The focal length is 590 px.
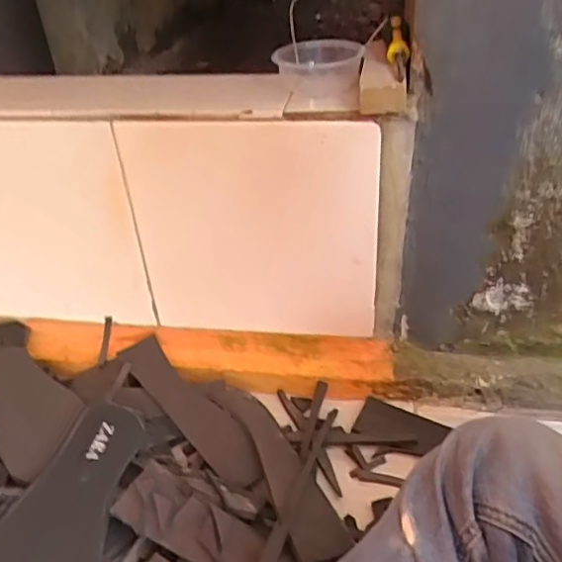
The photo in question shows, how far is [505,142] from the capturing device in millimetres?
848

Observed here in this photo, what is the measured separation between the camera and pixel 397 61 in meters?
0.62

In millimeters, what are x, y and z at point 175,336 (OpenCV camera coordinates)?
(-146, 77, 826)

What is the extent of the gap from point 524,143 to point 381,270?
21.5 centimetres

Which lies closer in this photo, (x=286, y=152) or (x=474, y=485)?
(x=474, y=485)

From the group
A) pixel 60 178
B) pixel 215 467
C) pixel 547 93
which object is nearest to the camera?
pixel 547 93

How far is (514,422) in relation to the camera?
0.46 meters

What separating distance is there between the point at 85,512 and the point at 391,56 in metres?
0.56

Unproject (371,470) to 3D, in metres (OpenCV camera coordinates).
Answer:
(0.105, 0.220, 0.690)

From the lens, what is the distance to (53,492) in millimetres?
600

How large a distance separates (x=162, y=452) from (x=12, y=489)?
16.5cm

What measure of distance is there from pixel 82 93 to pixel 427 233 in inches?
18.00

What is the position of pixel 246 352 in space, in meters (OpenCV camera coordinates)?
(-0.047, 0.098, 0.816)

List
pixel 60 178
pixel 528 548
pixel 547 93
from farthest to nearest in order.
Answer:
pixel 60 178
pixel 547 93
pixel 528 548

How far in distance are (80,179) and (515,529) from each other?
1.993 feet

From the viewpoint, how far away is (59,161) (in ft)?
2.38

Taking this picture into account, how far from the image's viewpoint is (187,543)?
57.9cm

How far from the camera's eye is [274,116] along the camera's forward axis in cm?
63.3

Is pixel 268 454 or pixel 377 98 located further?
pixel 268 454

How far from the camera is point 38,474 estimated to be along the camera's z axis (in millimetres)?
631

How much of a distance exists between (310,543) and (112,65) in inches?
70.91

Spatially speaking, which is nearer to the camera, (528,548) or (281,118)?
(528,548)

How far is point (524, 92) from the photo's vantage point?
29.52 inches
